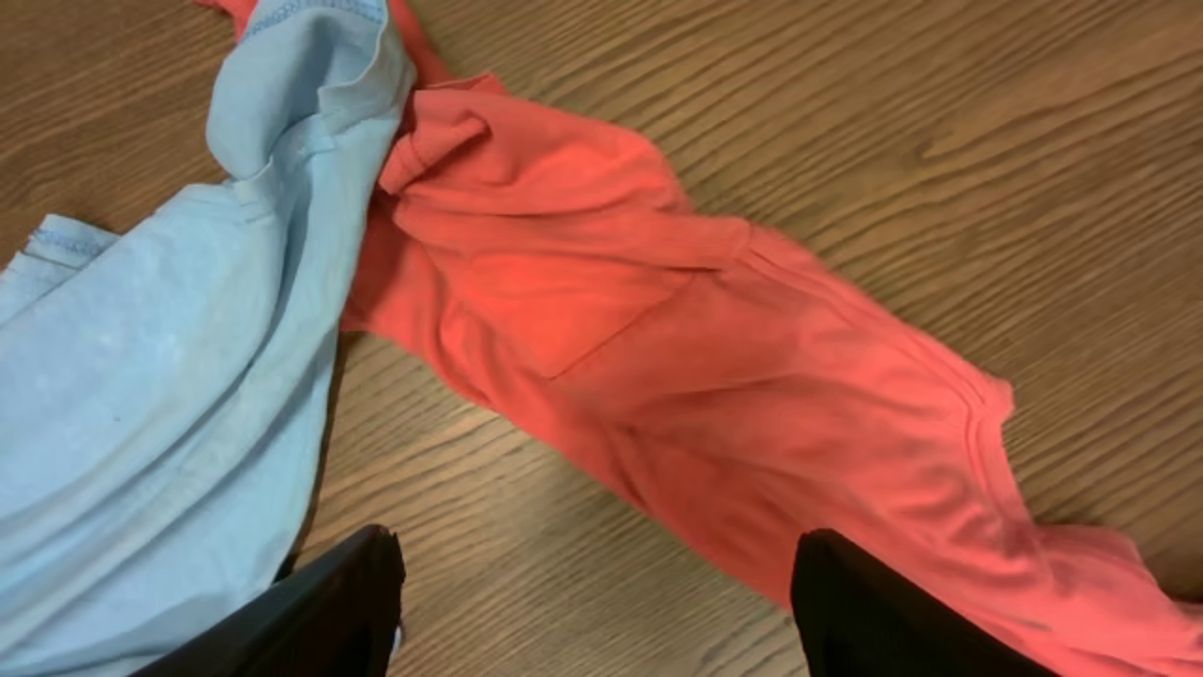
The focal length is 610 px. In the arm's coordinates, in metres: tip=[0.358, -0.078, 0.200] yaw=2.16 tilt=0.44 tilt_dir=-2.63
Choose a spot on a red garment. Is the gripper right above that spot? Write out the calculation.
Red garment: pixel (624, 318)
Where the gripper would land: (581, 412)
Error right in the picture ≈ 0.021 m
Error up in the picture ≈ 0.046 m
Picture right, in the arm's axes = (cos(yaw), sin(yaw)) = (cos(2.16), sin(2.16)) = (-0.556, 0.831)
Picture up, in the arm's axes = (-sin(yaw), cos(yaw)) = (-0.831, -0.556)
Move = error right × picture right + error up × picture up = 0.021 × (-0.556, 0.831) + 0.046 × (-0.831, -0.556) = (-0.050, -0.008) m
Target = tip + move = (0.358, -0.078) + (-0.050, -0.008) = (0.308, -0.086) m
Length of the move = √((-0.050)² + (-0.008)²) = 0.051 m
Lined up (within 0.02 m)? 0.051 ≥ 0.02, so no
